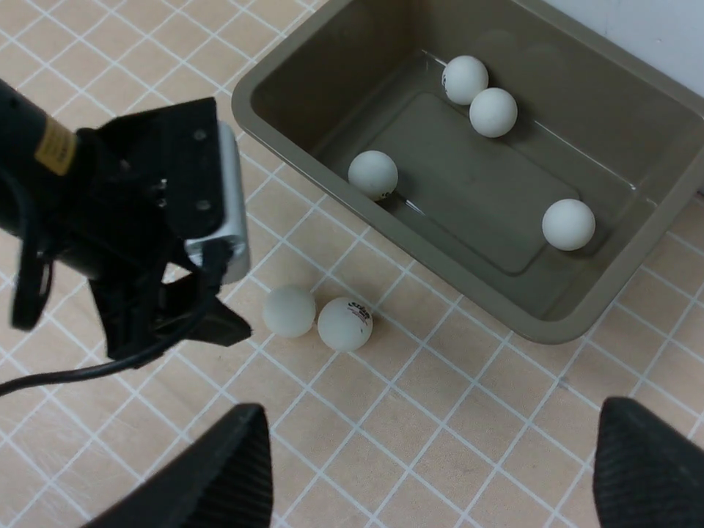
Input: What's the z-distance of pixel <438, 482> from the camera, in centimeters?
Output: The camera is 46.0 cm from pixel <438, 482>.
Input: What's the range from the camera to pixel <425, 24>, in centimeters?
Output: 59.4 cm or so.
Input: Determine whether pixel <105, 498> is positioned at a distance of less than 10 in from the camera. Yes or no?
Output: No
